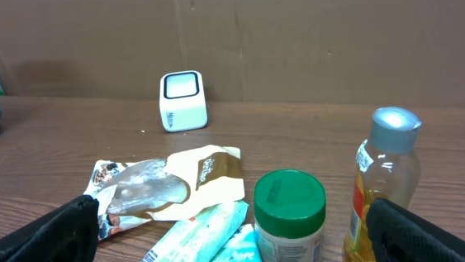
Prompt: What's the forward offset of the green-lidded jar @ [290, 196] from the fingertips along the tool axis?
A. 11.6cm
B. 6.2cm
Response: A. 11.6cm

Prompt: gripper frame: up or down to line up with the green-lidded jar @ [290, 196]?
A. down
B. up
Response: A. down

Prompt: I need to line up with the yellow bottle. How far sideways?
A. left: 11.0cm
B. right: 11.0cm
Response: B. right: 11.0cm

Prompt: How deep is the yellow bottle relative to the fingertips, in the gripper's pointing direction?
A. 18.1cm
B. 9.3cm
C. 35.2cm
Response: B. 9.3cm

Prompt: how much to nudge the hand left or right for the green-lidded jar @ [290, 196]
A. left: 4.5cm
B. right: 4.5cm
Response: B. right: 4.5cm

